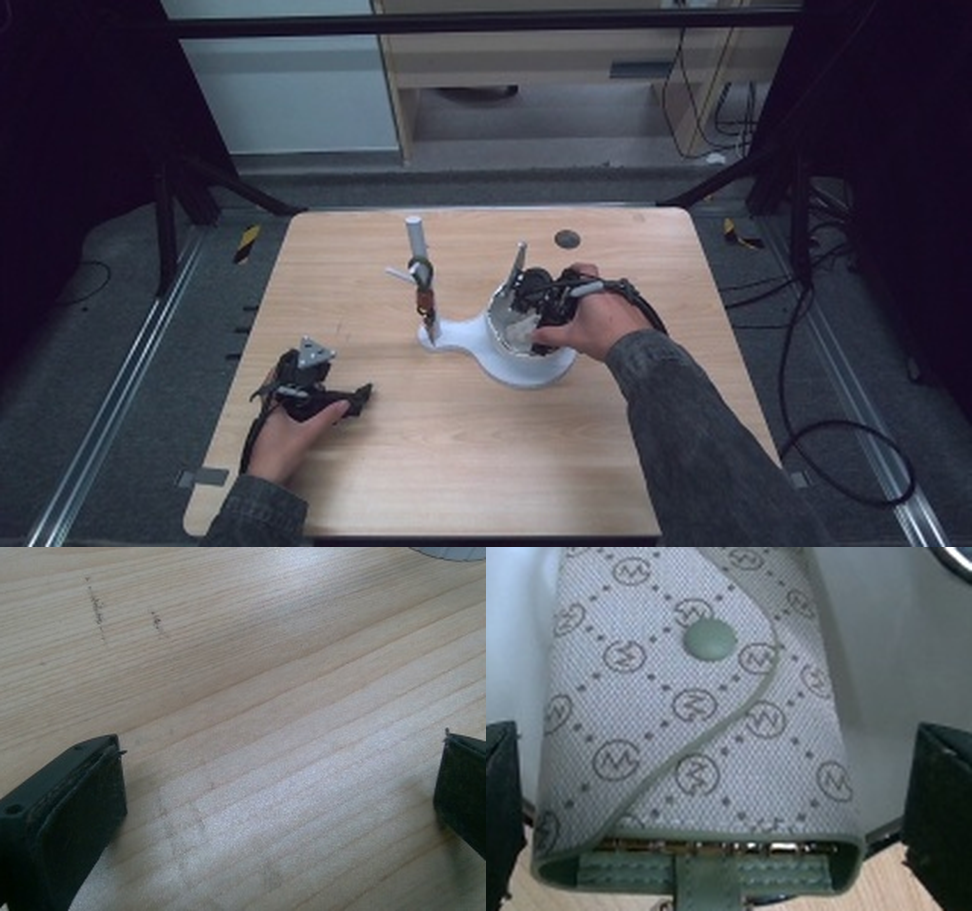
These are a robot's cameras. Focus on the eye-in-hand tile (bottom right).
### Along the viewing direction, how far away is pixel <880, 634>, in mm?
135 millimetres

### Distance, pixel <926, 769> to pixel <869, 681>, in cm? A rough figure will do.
4 centimetres

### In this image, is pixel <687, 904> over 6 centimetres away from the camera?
Yes

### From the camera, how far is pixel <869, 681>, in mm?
125 millimetres

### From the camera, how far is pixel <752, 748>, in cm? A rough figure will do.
9 centimetres

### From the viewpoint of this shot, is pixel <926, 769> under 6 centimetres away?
No

